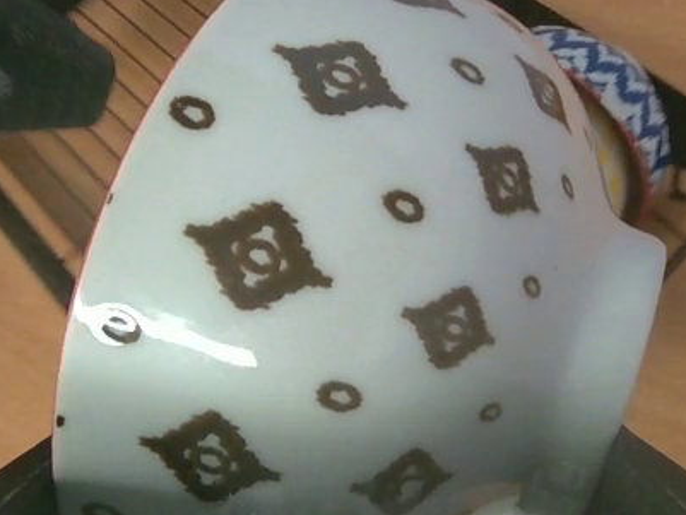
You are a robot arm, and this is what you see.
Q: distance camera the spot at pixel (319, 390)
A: Around 7.0 cm.
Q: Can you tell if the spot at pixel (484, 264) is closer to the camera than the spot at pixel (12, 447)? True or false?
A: true
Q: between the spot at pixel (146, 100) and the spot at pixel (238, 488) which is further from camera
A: The spot at pixel (146, 100) sits farther back.
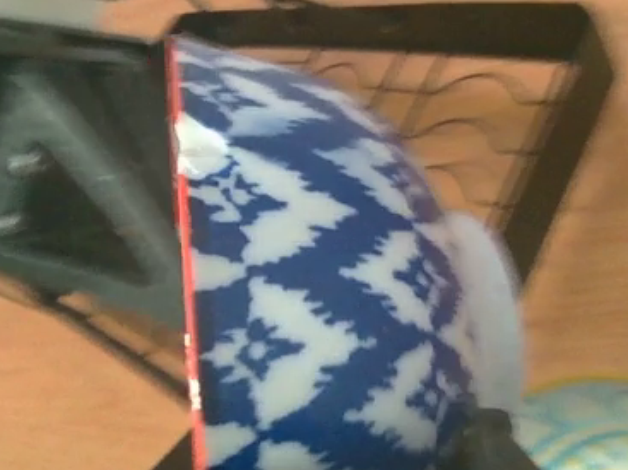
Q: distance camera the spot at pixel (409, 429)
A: Around 8.4 cm.
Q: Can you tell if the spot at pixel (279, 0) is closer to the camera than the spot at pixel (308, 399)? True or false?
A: false
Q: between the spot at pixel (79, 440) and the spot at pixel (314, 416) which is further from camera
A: The spot at pixel (79, 440) sits farther back.
